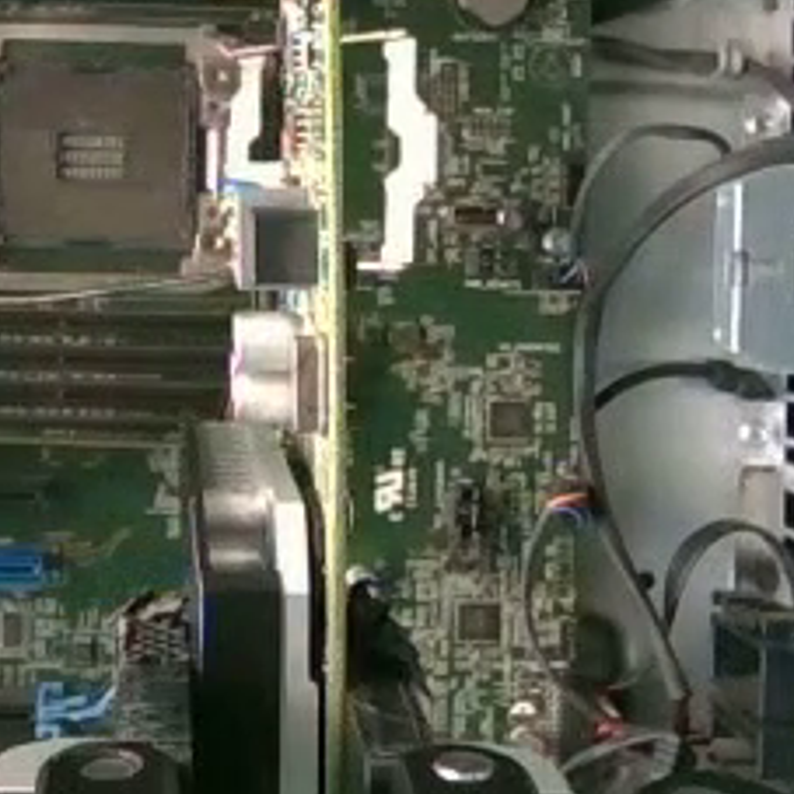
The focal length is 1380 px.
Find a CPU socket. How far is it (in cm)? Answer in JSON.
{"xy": [82, 131], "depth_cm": 39.1}
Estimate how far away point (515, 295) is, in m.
0.40
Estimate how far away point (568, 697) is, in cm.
38.3
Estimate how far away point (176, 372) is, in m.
0.39
